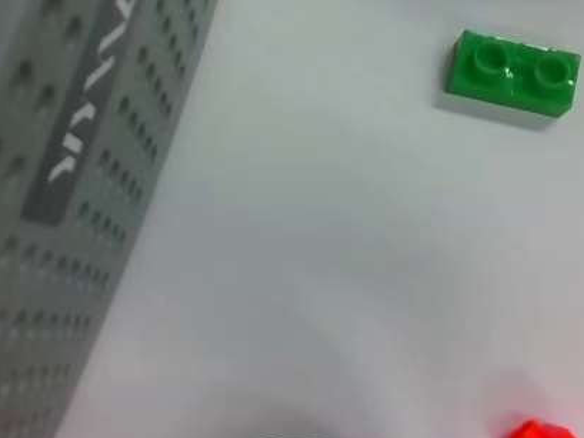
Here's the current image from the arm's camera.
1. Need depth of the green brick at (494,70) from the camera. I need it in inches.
Estimated at 9.0 inches.
